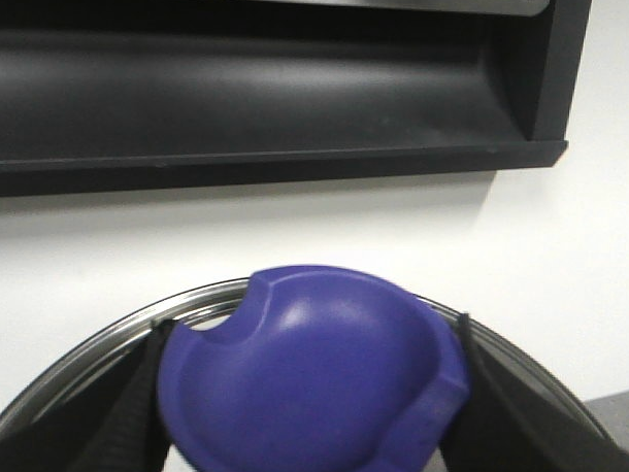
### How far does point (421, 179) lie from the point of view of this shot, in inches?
17.8 in

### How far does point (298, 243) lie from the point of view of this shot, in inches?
17.0 in

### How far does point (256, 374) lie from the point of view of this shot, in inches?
4.2 in

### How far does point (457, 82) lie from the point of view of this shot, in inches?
16.2 in

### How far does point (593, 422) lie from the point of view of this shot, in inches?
5.7 in

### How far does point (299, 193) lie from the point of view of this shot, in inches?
16.6 in

